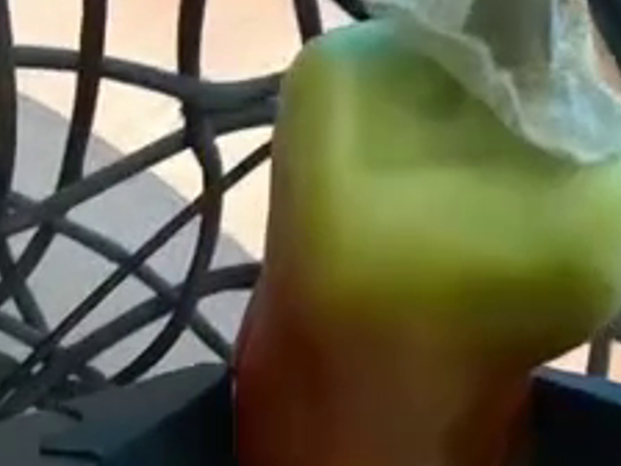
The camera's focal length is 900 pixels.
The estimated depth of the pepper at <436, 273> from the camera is 76 mm.
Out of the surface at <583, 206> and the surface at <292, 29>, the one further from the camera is the surface at <292, 29>.
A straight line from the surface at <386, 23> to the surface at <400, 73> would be 5 mm long.
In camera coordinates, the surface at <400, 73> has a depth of 77 mm.
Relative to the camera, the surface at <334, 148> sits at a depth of 77 mm.
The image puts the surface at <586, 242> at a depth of 77 mm.
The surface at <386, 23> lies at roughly 79 mm from the camera.
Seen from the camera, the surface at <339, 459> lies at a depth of 88 mm.
